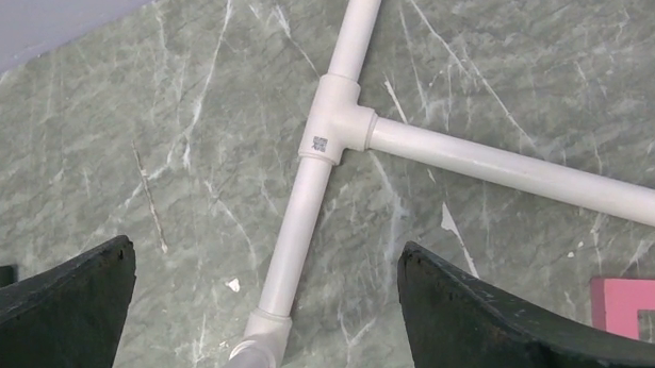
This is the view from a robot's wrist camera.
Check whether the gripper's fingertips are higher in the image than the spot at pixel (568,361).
yes
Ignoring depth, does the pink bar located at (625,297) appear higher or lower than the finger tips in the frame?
lower
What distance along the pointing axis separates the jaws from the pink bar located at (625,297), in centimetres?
approximately 6.4 cm
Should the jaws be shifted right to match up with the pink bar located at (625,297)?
yes
